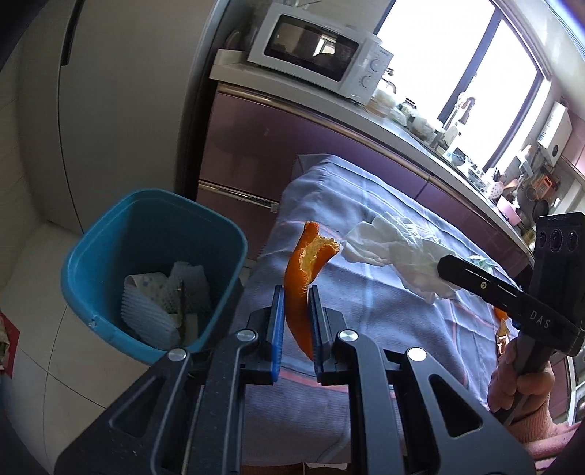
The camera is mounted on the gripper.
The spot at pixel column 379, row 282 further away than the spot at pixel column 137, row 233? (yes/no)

no

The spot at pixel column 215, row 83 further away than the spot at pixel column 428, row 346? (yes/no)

yes

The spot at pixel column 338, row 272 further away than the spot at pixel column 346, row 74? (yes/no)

no

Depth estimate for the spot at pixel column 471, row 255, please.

~0.423 m

